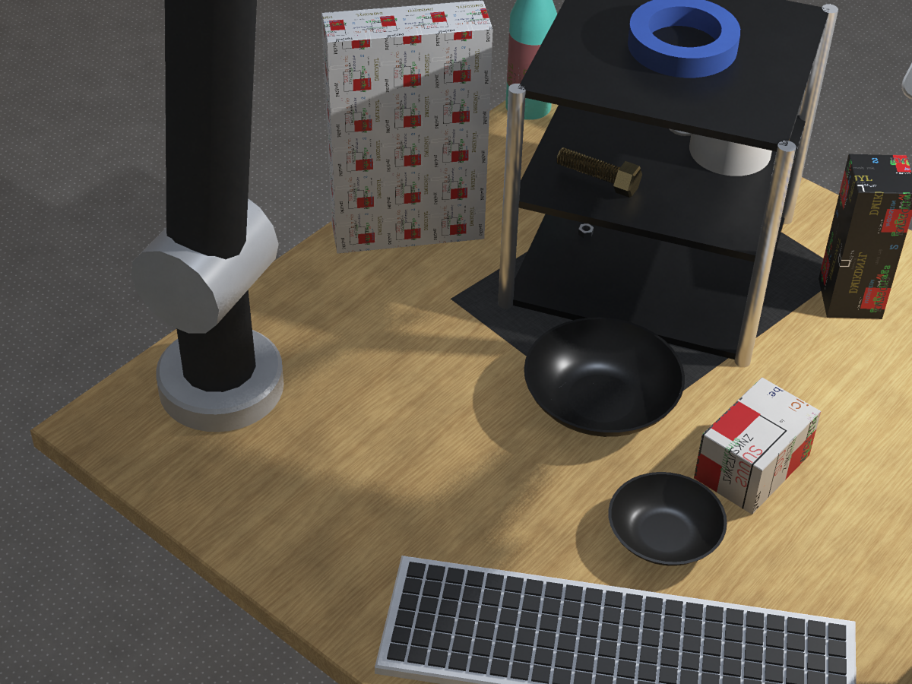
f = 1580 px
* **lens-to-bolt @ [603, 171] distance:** 5.6 ft
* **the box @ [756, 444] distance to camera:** 5.1 ft
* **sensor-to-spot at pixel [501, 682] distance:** 4.7 ft
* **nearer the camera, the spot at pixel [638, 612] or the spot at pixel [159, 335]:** The spot at pixel [638, 612]
